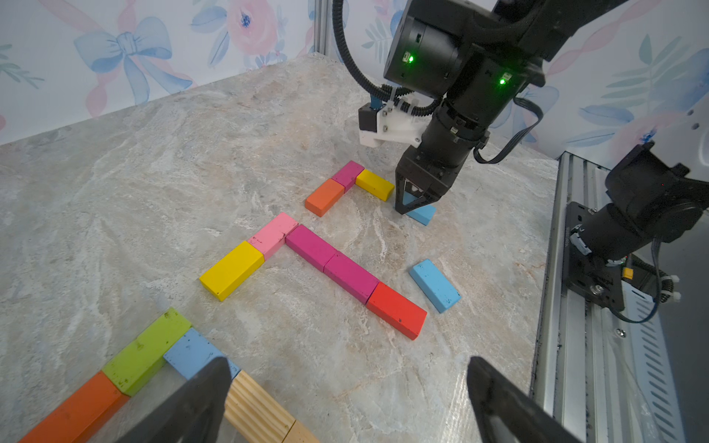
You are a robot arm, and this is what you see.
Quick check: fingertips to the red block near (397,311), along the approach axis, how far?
13.5 centimeters.
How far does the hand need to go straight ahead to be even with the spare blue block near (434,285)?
16.9 centimeters.
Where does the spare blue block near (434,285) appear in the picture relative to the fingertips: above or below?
Above.
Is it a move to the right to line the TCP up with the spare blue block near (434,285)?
Yep.
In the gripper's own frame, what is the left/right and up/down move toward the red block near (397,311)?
Right: 5.2 centimeters, then down: 10.9 centimeters.
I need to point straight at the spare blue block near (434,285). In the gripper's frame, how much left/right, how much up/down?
Right: 10.1 centimeters, then down: 10.4 centimeters.
